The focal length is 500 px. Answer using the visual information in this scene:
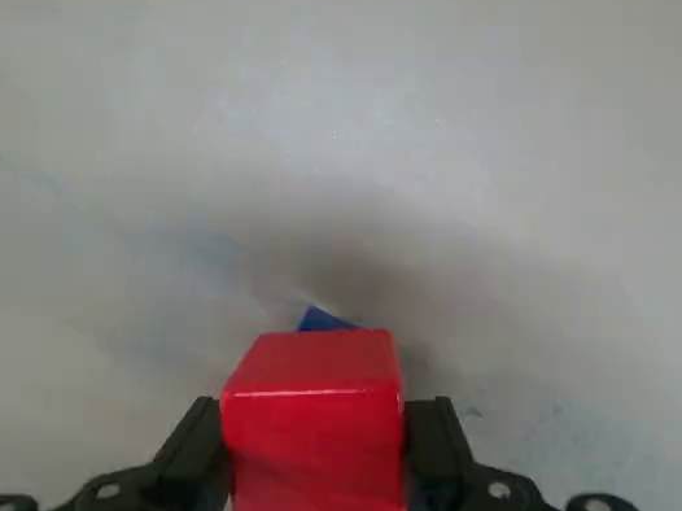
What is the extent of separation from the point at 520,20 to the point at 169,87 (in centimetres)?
15.8

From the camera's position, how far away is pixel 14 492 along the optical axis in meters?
0.26

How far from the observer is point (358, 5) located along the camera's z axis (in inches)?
8.61

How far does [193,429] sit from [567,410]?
0.19m

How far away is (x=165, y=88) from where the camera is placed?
227mm

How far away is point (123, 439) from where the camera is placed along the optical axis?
0.815 ft

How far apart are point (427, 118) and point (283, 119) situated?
6.4cm

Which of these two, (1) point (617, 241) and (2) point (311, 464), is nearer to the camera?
(2) point (311, 464)

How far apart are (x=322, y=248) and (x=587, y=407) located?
0.15 m

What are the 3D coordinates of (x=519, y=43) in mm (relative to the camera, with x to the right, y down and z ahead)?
(78, -93, 217)

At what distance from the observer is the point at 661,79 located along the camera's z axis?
21.6 cm

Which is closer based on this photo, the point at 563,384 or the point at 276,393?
the point at 276,393

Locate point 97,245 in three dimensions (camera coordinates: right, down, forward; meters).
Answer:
(-0.113, -0.005, 0.237)

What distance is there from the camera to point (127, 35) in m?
0.23

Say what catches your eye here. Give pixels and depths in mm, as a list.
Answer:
- small bright-red wooden cube [315, 436]: 120 mm
- small dark-blue wooden cube [323, 319]: 231 mm

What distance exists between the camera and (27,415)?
0.818ft

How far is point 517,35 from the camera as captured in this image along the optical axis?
8.54 inches

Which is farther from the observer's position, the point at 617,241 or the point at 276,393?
the point at 617,241
